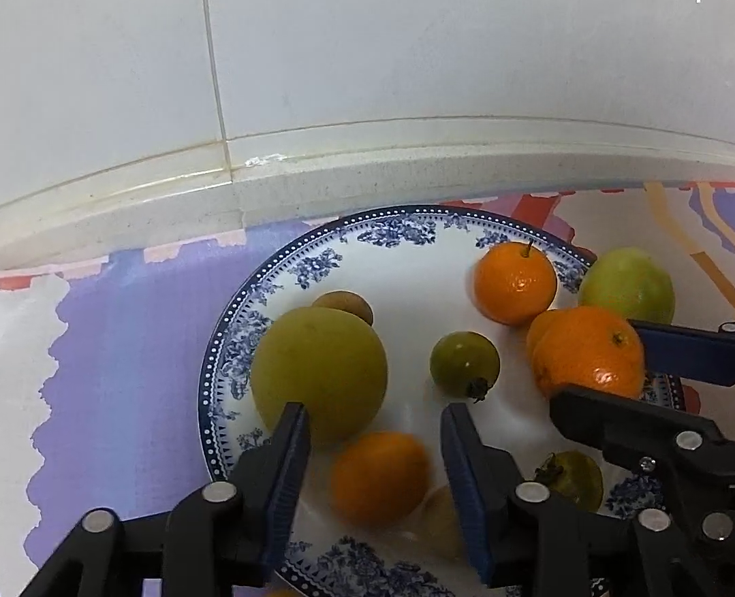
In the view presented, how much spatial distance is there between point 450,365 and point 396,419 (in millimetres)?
31

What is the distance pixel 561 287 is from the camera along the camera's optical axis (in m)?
0.209

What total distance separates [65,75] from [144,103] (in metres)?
0.050

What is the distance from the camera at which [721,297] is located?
21.9cm

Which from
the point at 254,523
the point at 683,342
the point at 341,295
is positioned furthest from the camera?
the point at 341,295

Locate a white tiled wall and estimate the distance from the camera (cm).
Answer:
(380, 15), 17.9 cm

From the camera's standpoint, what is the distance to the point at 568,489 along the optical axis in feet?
0.389

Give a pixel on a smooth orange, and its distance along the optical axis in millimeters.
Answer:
(378,478), 122 millimeters

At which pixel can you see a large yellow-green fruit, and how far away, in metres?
[320, 370], 0.128 metres

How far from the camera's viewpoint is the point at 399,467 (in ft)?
0.408

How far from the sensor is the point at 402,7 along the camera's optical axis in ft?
0.581

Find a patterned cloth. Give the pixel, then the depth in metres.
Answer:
(129, 363), 0.179 metres

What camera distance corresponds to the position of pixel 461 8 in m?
0.182

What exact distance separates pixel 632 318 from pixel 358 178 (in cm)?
16.1

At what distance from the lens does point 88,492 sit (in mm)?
134

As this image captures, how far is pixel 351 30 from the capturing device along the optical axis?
18.2cm

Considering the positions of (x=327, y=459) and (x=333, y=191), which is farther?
(x=333, y=191)

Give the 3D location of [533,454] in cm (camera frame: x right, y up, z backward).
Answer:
(6.7, -6.3, -15.1)

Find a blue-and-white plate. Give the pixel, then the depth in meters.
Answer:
(312, 267), 0.213 meters

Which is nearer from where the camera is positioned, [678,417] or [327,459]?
[678,417]

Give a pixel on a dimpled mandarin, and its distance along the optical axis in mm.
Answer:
(587,352), 120 mm

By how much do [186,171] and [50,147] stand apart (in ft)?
0.282

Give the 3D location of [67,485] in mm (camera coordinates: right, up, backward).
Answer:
(-131, -80, -134)
